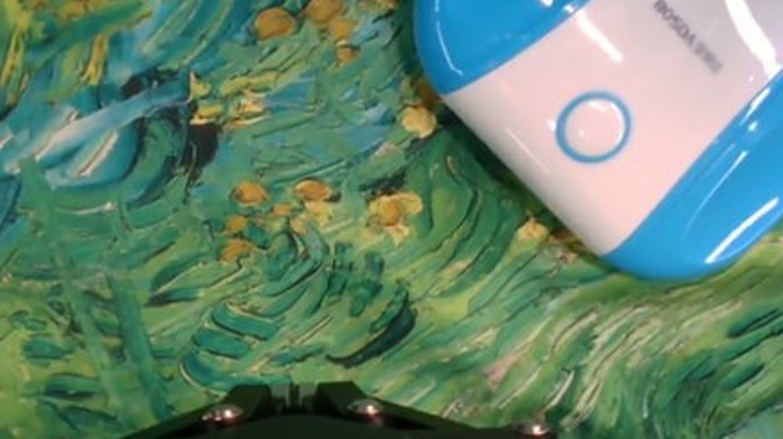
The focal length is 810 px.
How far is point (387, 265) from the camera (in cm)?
32.9
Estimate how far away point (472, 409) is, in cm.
34.2
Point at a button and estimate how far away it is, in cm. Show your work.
Position in the image: (594, 116)
Edge pixels: (568, 154), (620, 102)
Size in pixels = √((620 - 568)² + (154 - 102)²) = 74 px
Physical size ≈ 2.7 cm
Distance = focal length × physical size / size in pixels = 810 × 2.7 / 74 = 29.6 cm
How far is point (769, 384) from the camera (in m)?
0.35
